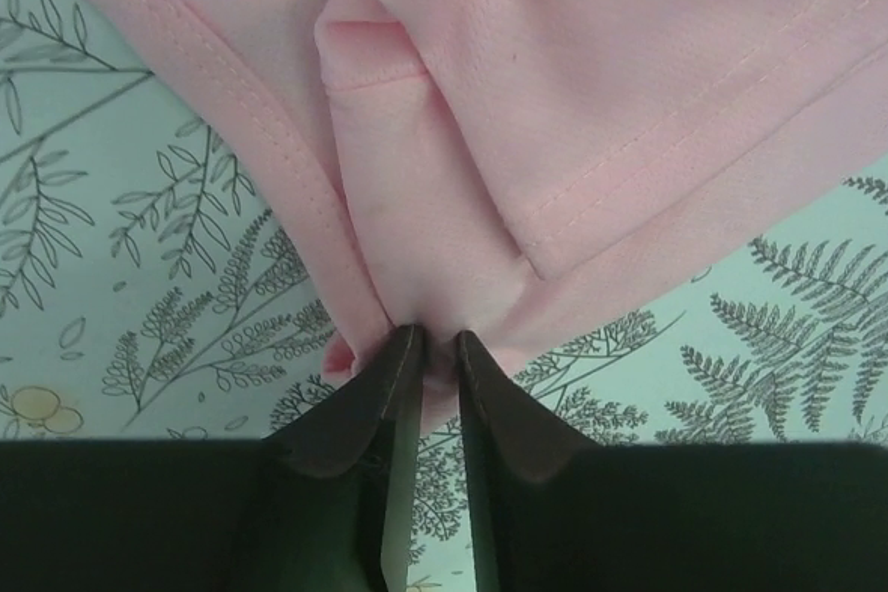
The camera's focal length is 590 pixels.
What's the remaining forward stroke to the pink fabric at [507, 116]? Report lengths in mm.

Around 21 mm to go.

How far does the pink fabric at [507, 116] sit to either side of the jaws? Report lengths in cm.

Approximately 1.5 cm to the right.

